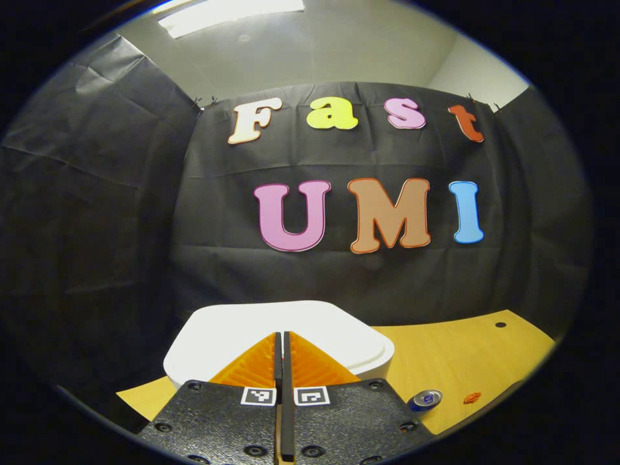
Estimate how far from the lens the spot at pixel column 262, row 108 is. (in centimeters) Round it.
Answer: 86
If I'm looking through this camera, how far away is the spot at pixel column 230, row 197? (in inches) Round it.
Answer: 32
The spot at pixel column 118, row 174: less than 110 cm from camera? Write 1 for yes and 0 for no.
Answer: 1
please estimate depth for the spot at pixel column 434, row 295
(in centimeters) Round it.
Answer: 69
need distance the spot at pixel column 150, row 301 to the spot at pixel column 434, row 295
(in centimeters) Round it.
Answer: 116
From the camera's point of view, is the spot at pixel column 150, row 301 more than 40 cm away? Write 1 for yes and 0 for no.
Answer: 1
